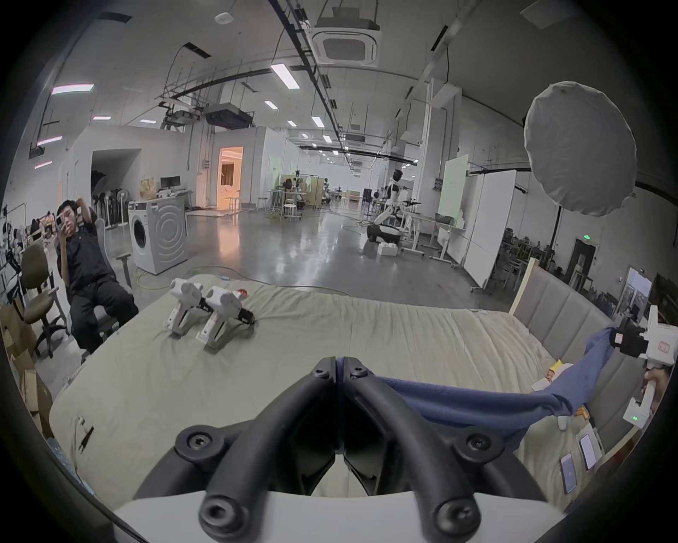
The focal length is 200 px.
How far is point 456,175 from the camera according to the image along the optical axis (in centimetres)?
322.7

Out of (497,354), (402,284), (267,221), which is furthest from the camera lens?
(267,221)

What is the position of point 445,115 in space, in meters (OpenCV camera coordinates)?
(3.048, -4.506, 4.075)

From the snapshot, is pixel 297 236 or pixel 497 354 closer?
pixel 497 354

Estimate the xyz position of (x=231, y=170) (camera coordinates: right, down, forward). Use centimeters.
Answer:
(-378.6, -355.6, 581.6)

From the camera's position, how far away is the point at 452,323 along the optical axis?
2.808 feet

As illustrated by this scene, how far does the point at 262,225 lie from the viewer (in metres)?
4.424

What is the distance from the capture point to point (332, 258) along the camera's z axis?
9.674ft

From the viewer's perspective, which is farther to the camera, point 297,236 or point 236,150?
point 236,150

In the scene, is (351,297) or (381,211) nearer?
(351,297)

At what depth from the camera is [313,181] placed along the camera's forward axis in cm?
623.0

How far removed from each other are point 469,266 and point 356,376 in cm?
356.3

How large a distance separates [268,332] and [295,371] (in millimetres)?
204

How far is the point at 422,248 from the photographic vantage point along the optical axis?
415.3 cm

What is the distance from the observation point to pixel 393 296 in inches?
81.80

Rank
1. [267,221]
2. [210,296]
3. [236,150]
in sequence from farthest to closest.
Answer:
1. [236,150]
2. [267,221]
3. [210,296]

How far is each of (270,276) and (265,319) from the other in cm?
150.2

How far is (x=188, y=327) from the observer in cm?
60.3

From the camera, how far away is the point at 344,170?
6339mm

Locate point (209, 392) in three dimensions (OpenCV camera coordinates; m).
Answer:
(-0.352, 0.328, 0.403)

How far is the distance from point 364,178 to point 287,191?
2661 millimetres

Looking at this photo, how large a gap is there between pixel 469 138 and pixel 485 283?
5.568m

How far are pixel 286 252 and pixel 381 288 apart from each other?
5.085ft
